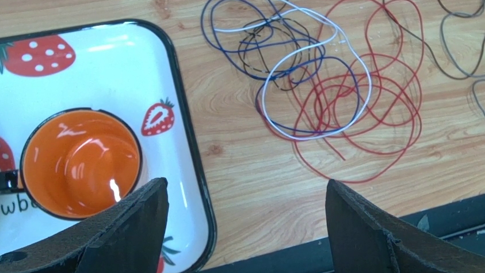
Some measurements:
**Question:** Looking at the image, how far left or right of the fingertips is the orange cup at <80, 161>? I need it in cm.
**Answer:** I need to move sideways to line up with the orange cup at <80, 161>, and the move is 15.6cm left.

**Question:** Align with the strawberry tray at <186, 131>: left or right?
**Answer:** The side of the gripper that the strawberry tray at <186, 131> is on is the left.

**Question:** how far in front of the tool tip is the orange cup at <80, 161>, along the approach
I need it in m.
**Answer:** In the gripper's forward direction, the gap from the tips to the orange cup at <80, 161> measures 0.125m.

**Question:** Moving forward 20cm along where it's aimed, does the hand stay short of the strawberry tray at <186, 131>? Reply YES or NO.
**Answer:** NO

